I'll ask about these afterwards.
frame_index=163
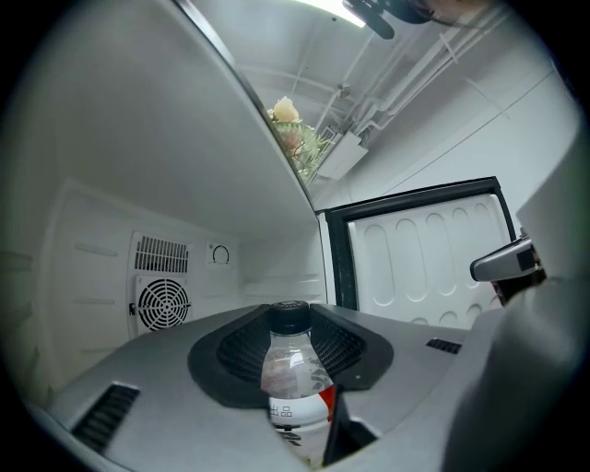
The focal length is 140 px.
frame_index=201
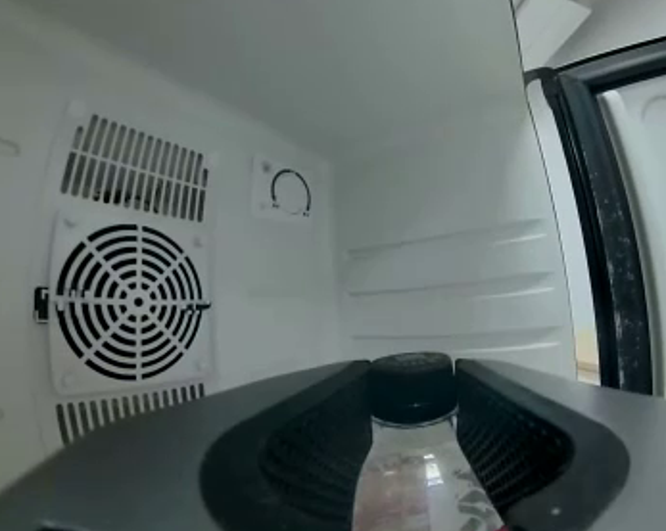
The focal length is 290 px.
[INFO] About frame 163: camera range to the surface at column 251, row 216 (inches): 9
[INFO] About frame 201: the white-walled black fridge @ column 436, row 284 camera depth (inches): 9
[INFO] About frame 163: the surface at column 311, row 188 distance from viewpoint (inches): 142
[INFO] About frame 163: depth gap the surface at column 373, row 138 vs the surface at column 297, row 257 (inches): 70
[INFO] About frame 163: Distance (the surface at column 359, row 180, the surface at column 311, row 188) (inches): 55
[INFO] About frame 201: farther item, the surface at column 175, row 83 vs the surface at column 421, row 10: surface at column 175, row 83
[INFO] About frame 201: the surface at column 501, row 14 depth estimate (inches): 4
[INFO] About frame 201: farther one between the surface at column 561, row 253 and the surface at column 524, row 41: surface at column 524, row 41
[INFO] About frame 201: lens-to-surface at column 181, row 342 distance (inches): 7
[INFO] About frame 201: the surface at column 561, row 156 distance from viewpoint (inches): 6
